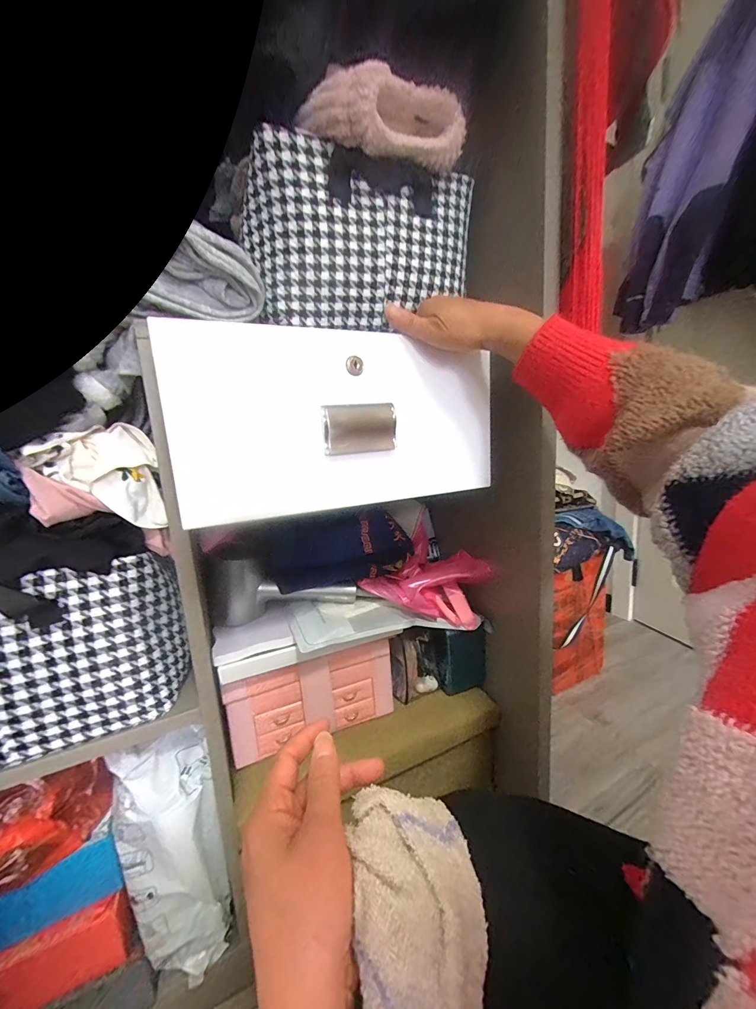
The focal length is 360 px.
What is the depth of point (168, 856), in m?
0.41
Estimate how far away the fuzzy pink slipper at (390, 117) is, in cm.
37.6
